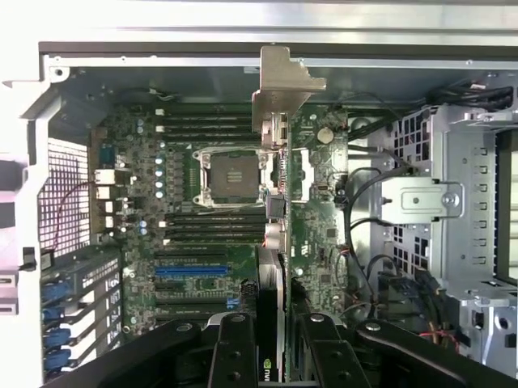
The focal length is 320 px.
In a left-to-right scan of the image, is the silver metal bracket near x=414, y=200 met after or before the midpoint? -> After
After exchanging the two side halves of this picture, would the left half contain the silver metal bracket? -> Yes
